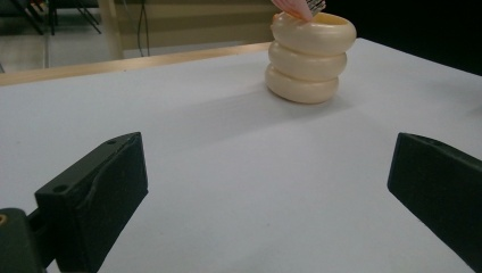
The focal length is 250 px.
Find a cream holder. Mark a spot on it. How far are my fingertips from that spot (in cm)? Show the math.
Where the fingertips would meet: at (262, 140), depth ~ 11.2 cm
Cream holder: at (310, 44), depth ~ 27.9 cm
Ahead = object depth - fingertip depth = 27.9 - 11.2 = 16.7 cm
Right of the fingertips ~ 7.0 cm
Down from the fingertips ~ -10.6 cm
Total distance = sqrt(ahead**2 + right**2 + down**2) = sqrt(16.7**2 + 7.0**2 + (-10.6)**2) = 21.0 cm
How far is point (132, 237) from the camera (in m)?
0.163
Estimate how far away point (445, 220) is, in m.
0.074
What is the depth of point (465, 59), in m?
0.722
